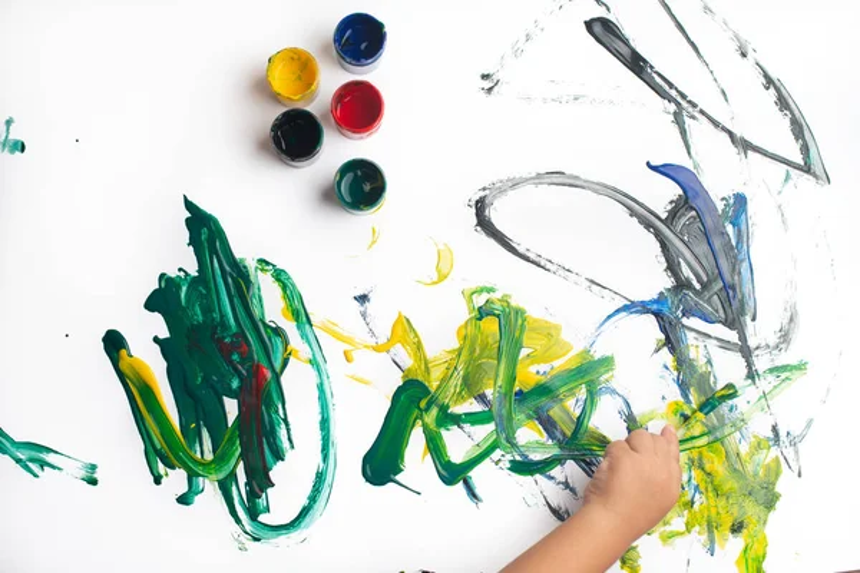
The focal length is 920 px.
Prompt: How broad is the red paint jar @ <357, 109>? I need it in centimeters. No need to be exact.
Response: 3

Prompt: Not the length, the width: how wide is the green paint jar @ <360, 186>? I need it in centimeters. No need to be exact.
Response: 3

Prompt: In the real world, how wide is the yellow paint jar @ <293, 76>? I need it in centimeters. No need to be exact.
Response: 3

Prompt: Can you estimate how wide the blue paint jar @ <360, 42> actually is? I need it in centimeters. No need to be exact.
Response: 3

